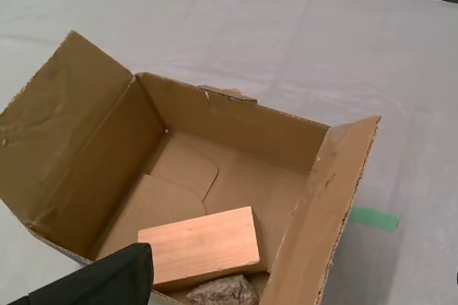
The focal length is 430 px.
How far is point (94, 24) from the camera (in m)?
0.675
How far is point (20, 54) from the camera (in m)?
0.660
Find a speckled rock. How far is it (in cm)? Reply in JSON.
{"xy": [226, 298], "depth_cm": 40.8}
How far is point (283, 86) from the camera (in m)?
0.569
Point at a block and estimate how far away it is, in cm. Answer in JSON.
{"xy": [200, 249], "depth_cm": 42.1}
